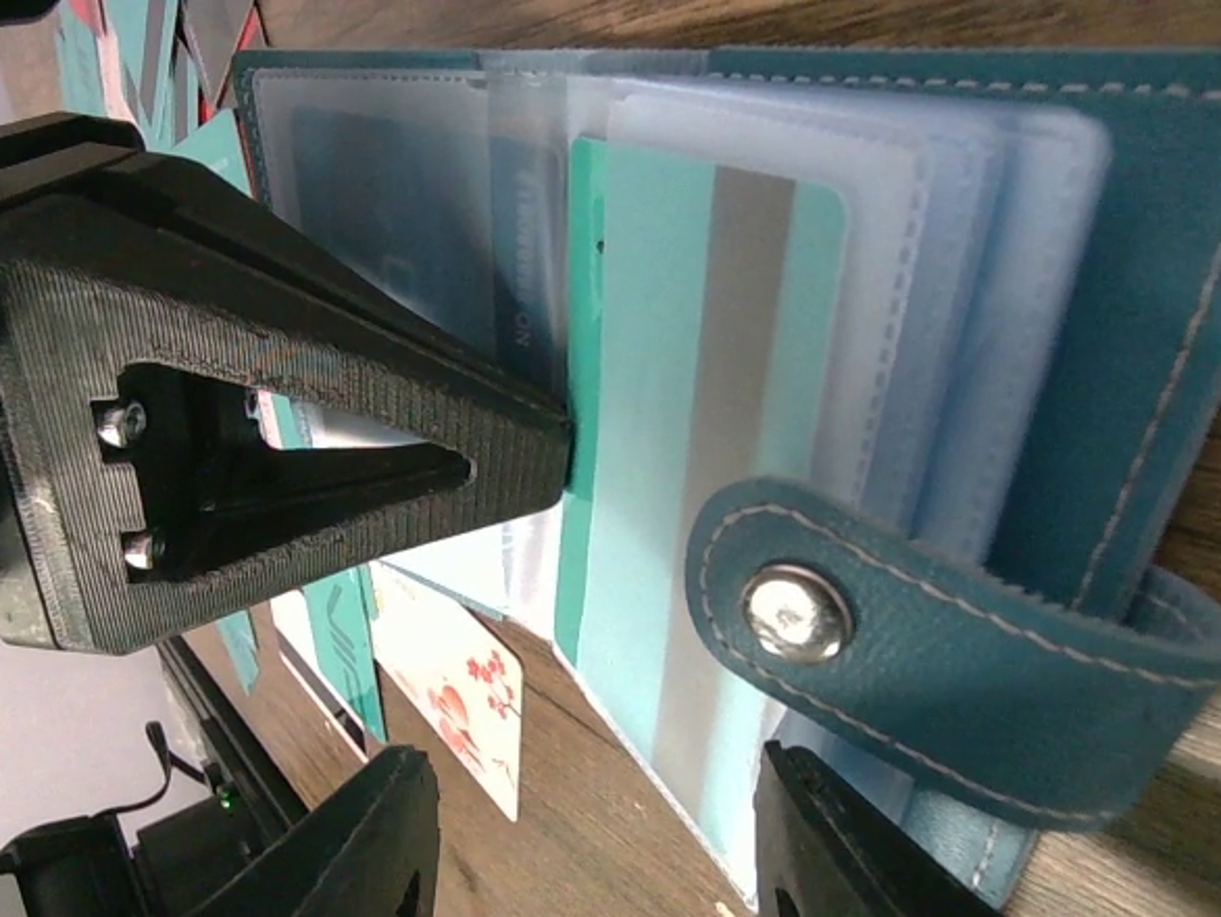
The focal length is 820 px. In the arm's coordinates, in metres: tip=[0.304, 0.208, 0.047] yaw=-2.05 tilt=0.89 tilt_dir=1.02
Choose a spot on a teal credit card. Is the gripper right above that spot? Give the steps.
Teal credit card: at (705, 265)
Spot straight below the gripper: (716, 726)
Gap right in the picture ≈ -0.005 m
Gap up in the picture ≈ 0.058 m
Picture right, in the arm's axes = (cos(yaw), sin(yaw)) = (cos(-2.05), sin(-2.05)) = (-0.461, -0.887)
Picture up, in the arm's axes = (-sin(yaw), cos(yaw)) = (0.887, -0.461)
Move = gap right · picture right + gap up · picture up = -0.005 · (-0.461, -0.887) + 0.058 · (0.887, -0.461) = (0.054, -0.022) m
Goal = tip + move = (0.304, 0.208) + (0.054, -0.022) = (0.358, 0.186) m
Distance to move = √(0.054² + (-0.022)²) = 0.058 m
Lined up (within 0.02 m)? 0.058 ≥ 0.02, so no
